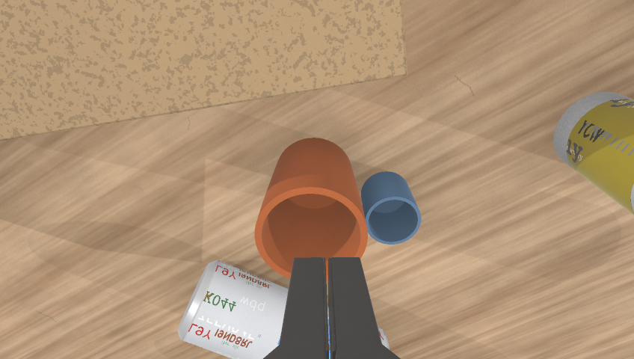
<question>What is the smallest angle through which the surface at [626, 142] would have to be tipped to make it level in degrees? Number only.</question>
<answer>90</answer>
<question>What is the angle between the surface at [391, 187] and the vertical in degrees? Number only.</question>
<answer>1</answer>
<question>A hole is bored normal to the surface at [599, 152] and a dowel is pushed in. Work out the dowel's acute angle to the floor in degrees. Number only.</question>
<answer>0</answer>
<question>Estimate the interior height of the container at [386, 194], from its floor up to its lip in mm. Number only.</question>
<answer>32</answer>
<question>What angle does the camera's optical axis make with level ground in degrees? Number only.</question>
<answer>64</answer>
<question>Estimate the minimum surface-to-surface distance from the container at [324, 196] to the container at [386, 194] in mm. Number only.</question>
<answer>6</answer>
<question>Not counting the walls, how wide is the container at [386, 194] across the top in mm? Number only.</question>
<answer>28</answer>
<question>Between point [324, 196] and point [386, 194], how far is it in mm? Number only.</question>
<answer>43</answer>
